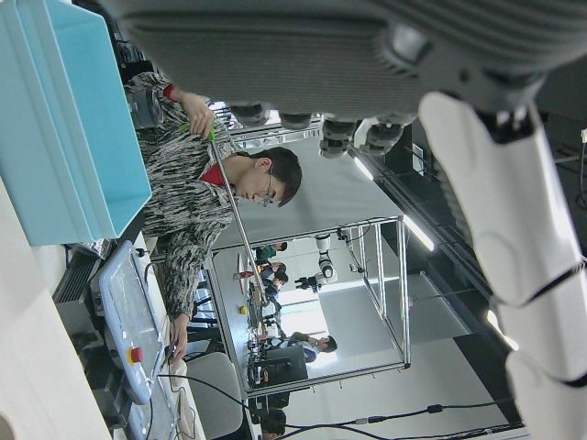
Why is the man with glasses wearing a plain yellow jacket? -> The man's jacket is not plain yellow; it has a black and white pattern.
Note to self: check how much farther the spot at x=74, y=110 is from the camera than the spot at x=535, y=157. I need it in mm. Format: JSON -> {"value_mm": 452}
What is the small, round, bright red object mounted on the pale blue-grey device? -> It appears to be a red push button.
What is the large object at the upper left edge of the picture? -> A light blue plastic bin.
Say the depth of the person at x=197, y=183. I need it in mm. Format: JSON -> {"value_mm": 1495}
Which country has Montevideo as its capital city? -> Montevideo is the capital city of Uruguay.
